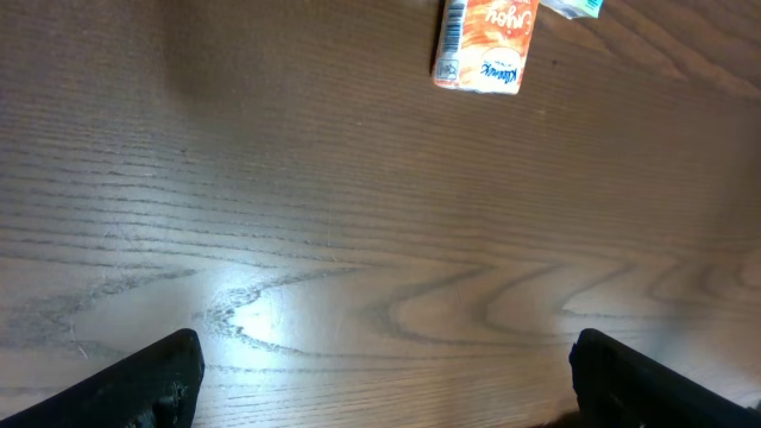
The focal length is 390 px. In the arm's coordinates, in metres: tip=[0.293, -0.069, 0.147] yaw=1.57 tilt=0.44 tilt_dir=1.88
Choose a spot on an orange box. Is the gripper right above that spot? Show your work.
Orange box: pixel (488, 25)
Going straight down, the gripper lands at: (273, 191)
Error right in the image ≈ 0.122 m
Error up in the image ≈ 0.096 m
Image right, in the arm's axes = (cos(yaw), sin(yaw)) = (cos(1.57), sin(1.57)) = (0.001, 1.000)
Image up, in the arm's axes = (-sin(yaw), cos(yaw)) = (-1.000, 0.001)
Move = error right × image right + error up × image up = 0.122 × (0.001, 1.000) + 0.096 × (-1.000, 0.001) = (-0.096, 0.122) m
Goal = tip + move = (0.293, -0.069) + (-0.096, 0.122) = (0.197, 0.053) m
Distance to move = √((-0.096)² + 0.122²) = 0.155 m
Lined up (within 0.02 m)? 0.155 ≥ 0.02, so no
